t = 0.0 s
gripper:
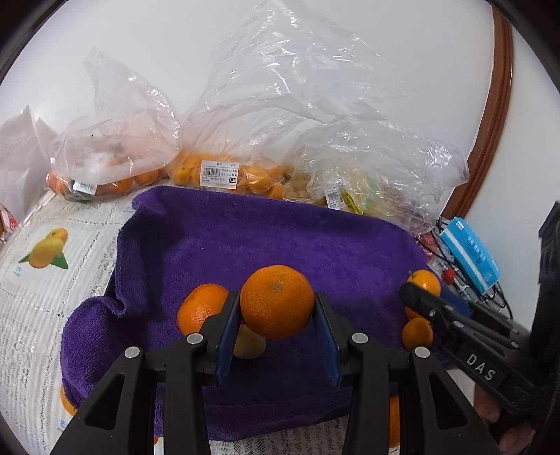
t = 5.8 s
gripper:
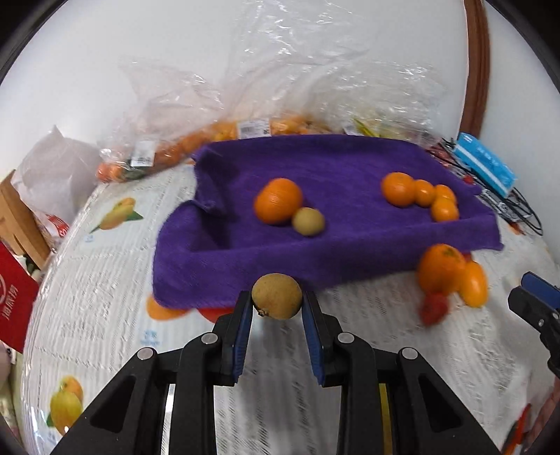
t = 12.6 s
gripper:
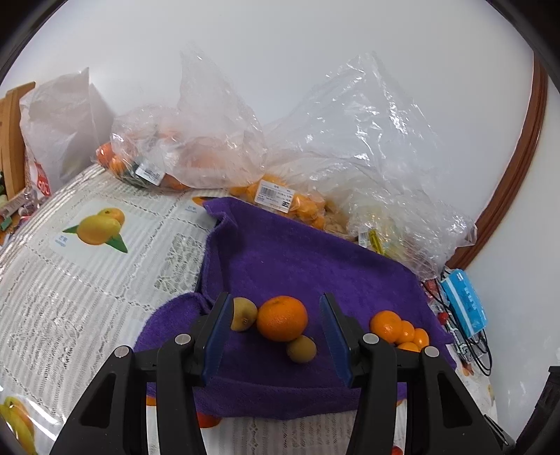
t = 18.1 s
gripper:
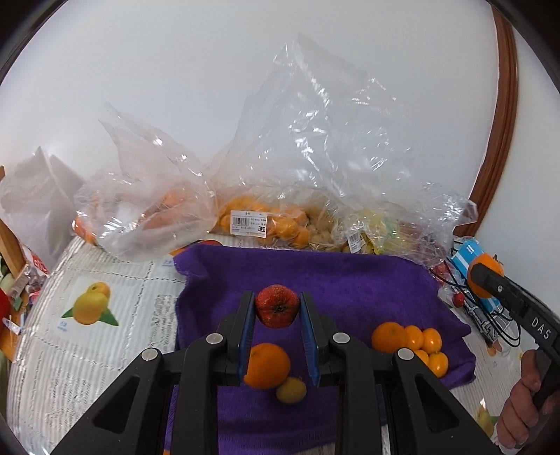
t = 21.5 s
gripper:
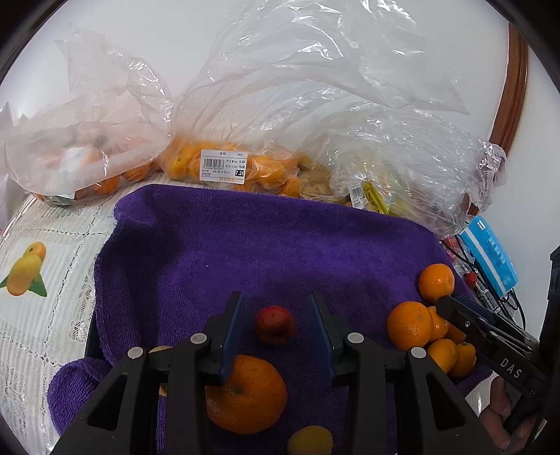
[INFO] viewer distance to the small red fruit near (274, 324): 0.118 m
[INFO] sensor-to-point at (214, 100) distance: 0.123 m
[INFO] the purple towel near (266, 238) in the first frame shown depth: 0.238 m
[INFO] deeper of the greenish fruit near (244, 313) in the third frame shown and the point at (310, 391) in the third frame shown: the greenish fruit near (244, 313) in the third frame shown
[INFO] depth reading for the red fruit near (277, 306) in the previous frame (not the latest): 0.107 m
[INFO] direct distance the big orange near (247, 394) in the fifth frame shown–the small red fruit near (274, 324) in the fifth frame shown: 0.047 m
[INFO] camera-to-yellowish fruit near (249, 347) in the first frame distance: 0.122 m
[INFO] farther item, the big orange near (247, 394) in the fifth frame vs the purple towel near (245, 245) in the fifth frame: the purple towel
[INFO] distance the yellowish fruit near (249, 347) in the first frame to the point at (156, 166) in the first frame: 0.168 m
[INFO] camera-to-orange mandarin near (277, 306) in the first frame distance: 0.097 m
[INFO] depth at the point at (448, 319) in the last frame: 0.129 m
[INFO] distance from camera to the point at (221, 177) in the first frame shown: 0.279 m
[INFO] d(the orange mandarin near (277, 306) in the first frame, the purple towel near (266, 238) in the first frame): 0.145 m
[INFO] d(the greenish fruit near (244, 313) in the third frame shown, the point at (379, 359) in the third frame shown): 0.116 m
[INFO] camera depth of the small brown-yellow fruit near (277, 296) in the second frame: 0.110 m
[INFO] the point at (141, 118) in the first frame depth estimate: 0.149 m
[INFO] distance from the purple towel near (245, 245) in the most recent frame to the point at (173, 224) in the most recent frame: 0.064 m
